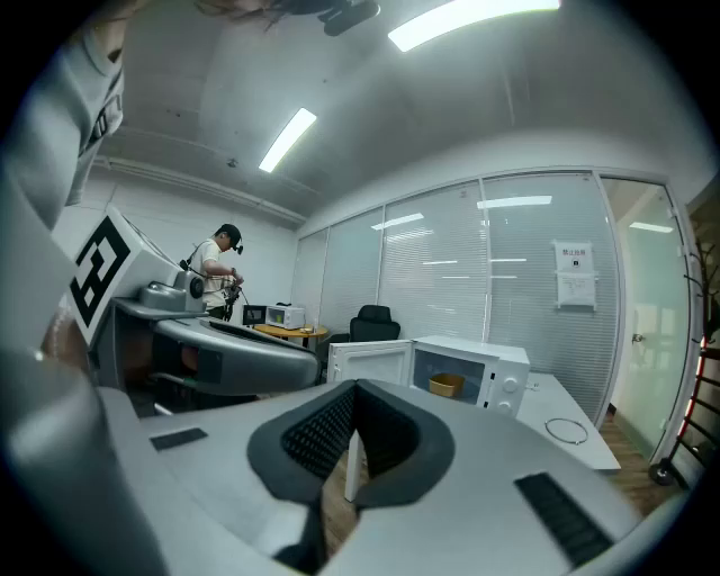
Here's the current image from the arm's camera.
Input: Can you measure the spot at (331, 172) to the spot at (252, 176), in feet? Roughly is fine.
Output: 5
Input: From where this photo was taken, how far away is the spot at (312, 159), in feet? Roughly is fine.
Output: 7
Input: Please determine how far apart the spot at (437, 281) and the spot at (262, 163) are. (in feet) Roughly is fine.
Output: 8
Input: The spot at (262, 163) — depth, in feet? Roughly is fine.
Output: 6
Input: What's the distance from my viewpoint to the spot at (437, 281), in feet? Roughly is fine.
Output: 5
